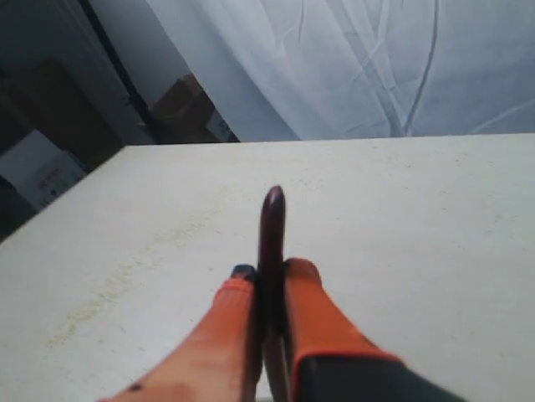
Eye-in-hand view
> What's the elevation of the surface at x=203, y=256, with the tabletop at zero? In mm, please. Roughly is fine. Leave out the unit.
0
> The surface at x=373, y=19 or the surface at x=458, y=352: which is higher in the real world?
surface at x=373, y=19
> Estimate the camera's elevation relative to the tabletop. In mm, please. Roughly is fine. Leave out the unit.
252
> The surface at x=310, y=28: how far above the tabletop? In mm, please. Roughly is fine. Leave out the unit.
107
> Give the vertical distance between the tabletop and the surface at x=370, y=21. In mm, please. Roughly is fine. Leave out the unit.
95
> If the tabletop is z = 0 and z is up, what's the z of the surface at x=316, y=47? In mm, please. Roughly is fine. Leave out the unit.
78
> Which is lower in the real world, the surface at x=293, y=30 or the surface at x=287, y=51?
surface at x=287, y=51
